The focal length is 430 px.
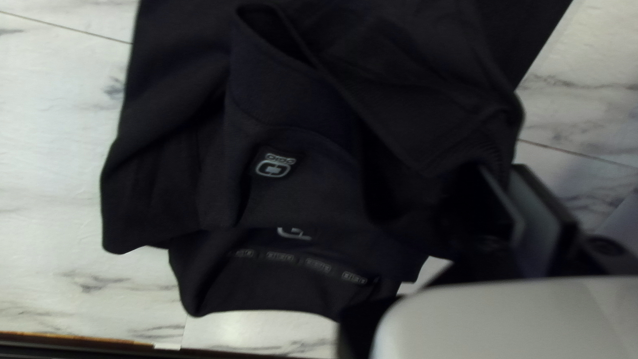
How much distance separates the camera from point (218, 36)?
219 millimetres

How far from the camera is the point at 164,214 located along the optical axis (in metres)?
0.264

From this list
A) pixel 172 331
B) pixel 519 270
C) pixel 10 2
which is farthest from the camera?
pixel 172 331

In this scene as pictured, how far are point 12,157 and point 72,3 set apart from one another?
4.30 inches

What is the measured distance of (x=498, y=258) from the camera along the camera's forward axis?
10.5 cm

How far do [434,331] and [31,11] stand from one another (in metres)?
0.240

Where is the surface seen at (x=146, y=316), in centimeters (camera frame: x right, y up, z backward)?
(-14.7, -11.8, -36.5)

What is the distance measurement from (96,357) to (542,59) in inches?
16.78

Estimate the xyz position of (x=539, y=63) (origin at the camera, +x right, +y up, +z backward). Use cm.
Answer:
(13.4, 7.0, -25.9)

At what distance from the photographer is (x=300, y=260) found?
1.053ft

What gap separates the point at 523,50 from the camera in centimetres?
24.4

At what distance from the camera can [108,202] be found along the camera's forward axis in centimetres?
25.2

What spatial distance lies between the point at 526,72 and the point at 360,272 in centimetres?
18.2

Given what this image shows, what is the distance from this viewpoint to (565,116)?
0.933 ft

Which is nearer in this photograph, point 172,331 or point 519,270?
point 519,270

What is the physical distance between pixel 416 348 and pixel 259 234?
0.790 feet

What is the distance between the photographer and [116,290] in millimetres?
343

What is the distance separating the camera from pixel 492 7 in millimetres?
229

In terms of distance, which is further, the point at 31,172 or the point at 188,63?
the point at 31,172

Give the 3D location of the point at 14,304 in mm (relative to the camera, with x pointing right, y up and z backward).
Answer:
(-243, -100, -342)

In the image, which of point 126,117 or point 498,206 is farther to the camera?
point 126,117

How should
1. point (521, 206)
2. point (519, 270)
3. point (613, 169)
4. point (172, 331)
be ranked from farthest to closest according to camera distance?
point (172, 331) → point (613, 169) → point (521, 206) → point (519, 270)

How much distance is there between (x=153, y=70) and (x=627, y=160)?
0.330 meters
